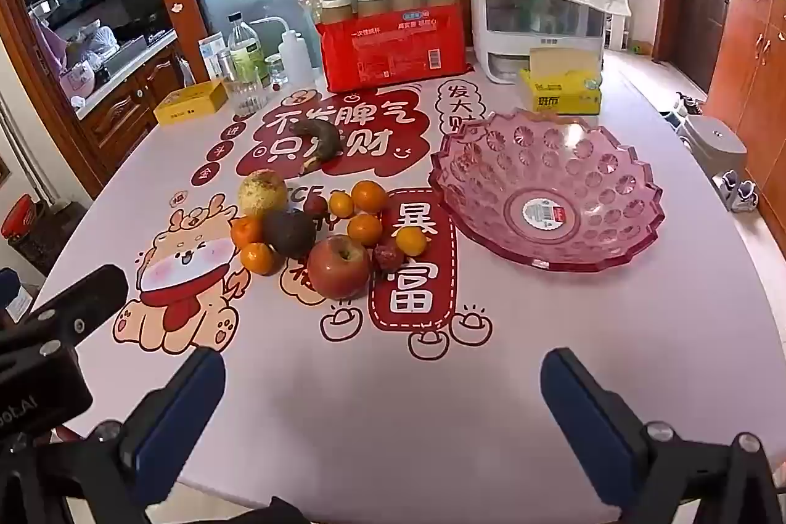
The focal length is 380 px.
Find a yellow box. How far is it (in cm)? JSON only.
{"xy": [571, 92], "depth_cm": 54.1}
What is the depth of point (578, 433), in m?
0.084
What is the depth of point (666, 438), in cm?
6.2
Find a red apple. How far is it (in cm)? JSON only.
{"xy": [338, 264], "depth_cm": 37.0}
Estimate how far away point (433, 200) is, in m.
0.482
